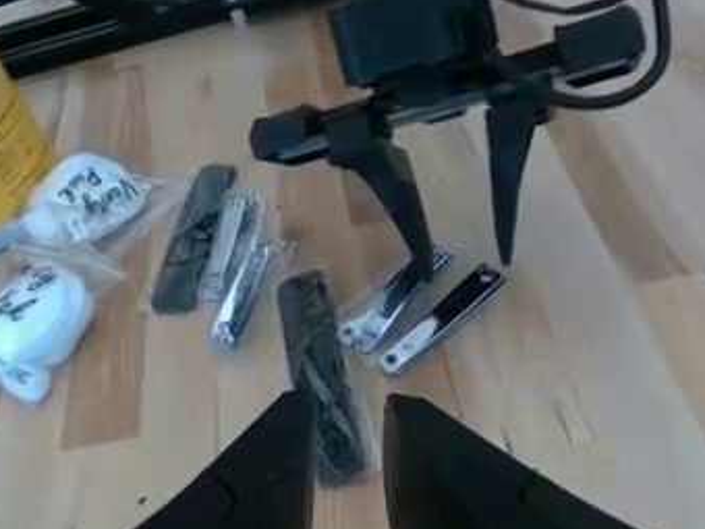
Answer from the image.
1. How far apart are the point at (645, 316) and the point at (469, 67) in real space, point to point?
They're about 0.152 m apart.
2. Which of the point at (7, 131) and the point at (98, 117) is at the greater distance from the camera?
I think the point at (98, 117).
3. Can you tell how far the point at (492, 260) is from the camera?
I'd estimate 0.387 m.
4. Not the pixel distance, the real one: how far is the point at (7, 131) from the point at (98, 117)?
They're about 0.125 m apart.
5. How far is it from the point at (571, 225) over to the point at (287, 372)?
I get 0.179 m.
